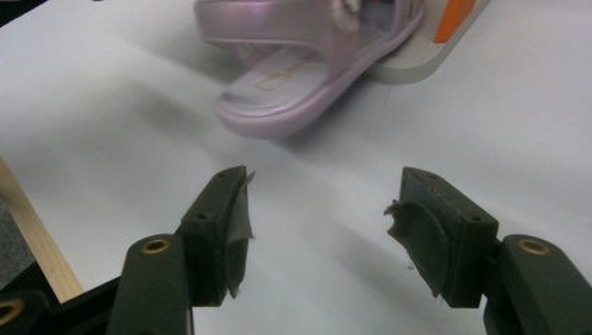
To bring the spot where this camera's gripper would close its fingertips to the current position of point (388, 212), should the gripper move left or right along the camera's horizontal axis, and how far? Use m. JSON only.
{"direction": "right", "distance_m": 0.034}

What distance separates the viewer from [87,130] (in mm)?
242

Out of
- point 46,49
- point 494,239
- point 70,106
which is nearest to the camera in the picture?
point 494,239

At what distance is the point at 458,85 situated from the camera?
0.177 metres

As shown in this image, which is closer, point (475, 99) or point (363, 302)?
point (363, 302)

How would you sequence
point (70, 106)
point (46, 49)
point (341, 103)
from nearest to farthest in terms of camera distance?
point (341, 103) → point (70, 106) → point (46, 49)

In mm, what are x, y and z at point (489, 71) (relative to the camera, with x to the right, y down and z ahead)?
(114, -56, 177)

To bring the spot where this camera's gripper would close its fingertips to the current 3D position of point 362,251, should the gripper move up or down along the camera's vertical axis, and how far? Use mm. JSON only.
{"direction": "down", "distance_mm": 32}

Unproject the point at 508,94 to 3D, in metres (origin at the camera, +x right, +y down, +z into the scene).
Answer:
(0.117, -0.040, 0.165)

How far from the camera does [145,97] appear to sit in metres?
0.249

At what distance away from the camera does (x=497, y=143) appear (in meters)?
0.151

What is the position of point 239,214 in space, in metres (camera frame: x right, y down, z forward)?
(-0.015, 0.012, 0.080)

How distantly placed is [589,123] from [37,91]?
0.435m

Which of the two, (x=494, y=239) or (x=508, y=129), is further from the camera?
(x=508, y=129)

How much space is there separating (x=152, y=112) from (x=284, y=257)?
0.163 m

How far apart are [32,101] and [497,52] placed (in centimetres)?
39.4

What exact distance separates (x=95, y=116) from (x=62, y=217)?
0.309 feet

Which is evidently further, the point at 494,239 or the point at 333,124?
the point at 333,124

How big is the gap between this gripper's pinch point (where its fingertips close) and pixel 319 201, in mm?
46

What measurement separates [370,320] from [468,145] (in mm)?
98

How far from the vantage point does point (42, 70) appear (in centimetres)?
32.6

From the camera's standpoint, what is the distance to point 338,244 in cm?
14.2

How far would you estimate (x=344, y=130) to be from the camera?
17.9 cm

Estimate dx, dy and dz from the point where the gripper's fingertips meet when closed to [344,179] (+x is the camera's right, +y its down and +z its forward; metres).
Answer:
(0.017, 0.000, 0.048)

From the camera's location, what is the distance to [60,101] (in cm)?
28.0

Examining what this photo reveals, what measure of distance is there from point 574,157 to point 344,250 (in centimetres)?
11.3

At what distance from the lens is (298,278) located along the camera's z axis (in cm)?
13.8
